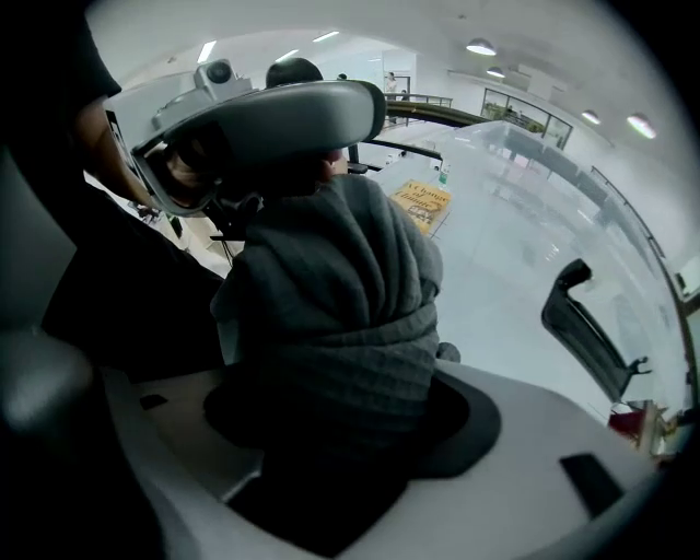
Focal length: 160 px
Operator: Tell me: the point at (349, 373) or the point at (393, 183), which is nearer the camera?
Robot: the point at (349, 373)
Operator: Is the dark grey ribbed garment at (335, 318) more distant from the camera than 7 centimeters? (Y/N)
Robot: Y
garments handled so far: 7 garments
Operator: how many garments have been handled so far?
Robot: 7 garments
Operator: What's the distance from my viewpoint to the point at (371, 382)?
Robot: 7.7 centimeters
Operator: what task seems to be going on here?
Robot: it looks like a piece of grey clothing or cloth is being handled, maybe picked up or moved.
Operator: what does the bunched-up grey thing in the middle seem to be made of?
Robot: it seems to be made of soft, ribbed fabric.
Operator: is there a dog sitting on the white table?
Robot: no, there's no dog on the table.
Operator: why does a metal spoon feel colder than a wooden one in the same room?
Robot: metal conducts heat away from your hand faster than wood does.
